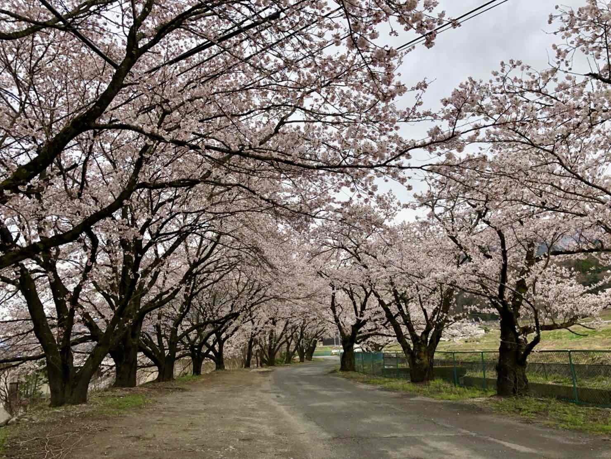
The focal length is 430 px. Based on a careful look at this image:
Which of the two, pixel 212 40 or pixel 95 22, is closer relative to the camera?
pixel 212 40

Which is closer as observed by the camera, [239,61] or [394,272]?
[239,61]

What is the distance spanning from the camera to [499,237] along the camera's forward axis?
41.4 feet

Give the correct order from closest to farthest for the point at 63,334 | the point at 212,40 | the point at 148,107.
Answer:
the point at 212,40
the point at 148,107
the point at 63,334

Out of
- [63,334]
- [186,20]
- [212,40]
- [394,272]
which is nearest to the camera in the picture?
[212,40]

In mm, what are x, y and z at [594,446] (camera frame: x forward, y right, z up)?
(6666, 4476, -3363)

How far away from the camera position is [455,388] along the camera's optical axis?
14612mm

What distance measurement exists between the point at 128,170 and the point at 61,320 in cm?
388

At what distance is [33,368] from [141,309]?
289 inches

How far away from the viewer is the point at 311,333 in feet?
186

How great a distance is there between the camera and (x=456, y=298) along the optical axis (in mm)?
17769

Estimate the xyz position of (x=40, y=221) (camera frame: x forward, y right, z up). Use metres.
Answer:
(8.40, -5.17, 0.16)

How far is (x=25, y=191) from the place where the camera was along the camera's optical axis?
6.21 meters

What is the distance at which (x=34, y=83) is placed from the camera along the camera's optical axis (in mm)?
7970

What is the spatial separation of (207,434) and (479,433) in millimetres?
4964

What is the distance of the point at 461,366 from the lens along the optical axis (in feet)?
52.6

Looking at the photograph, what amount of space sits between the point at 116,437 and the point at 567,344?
70.5ft

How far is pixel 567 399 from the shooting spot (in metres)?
10.6

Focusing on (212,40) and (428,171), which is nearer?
(212,40)

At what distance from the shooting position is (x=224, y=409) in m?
11.2

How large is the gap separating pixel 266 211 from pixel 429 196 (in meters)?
3.15

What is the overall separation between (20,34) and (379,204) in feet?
17.4

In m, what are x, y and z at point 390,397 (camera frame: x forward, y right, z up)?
(13.99, 2.76, -5.44)
